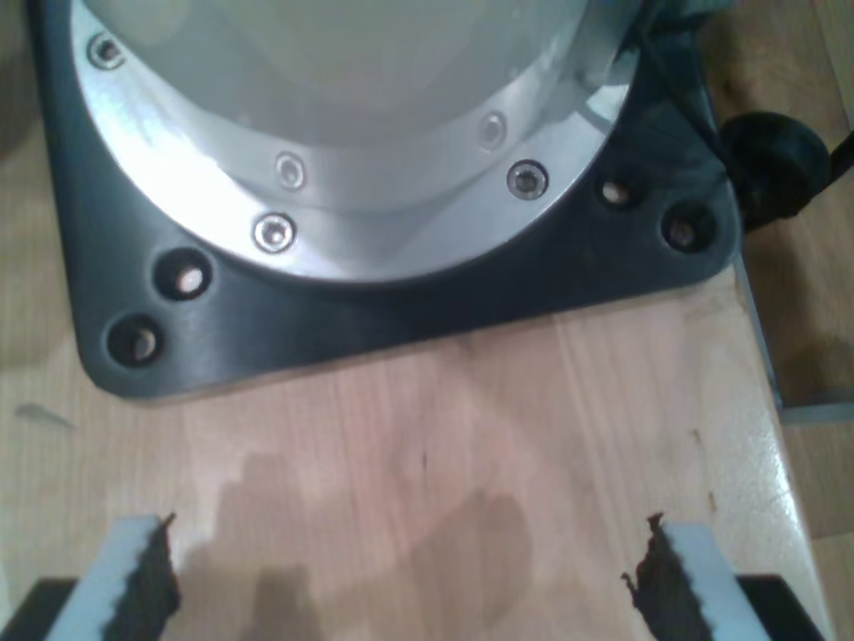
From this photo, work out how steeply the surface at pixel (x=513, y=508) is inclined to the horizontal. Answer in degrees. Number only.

0

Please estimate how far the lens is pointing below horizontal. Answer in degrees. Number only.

86

